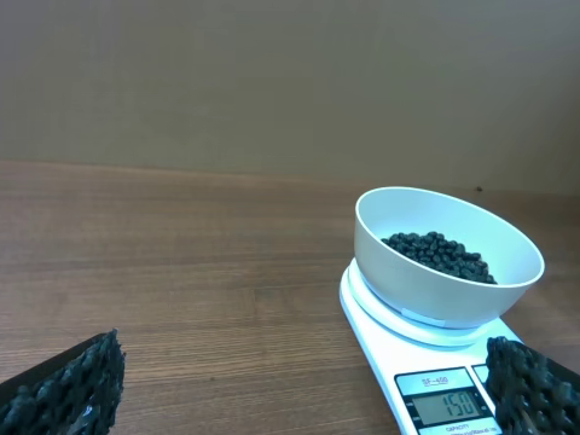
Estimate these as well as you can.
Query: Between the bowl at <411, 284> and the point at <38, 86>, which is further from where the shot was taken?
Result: the point at <38, 86>
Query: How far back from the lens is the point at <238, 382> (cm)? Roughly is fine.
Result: About 29 cm.
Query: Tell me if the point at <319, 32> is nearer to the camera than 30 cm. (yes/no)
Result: No.
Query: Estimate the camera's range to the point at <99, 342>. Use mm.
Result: It's 90 mm away.
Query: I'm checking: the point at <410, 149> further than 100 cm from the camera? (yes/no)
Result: No.
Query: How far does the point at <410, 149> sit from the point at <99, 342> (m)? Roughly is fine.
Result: Best guess: 0.65 m.
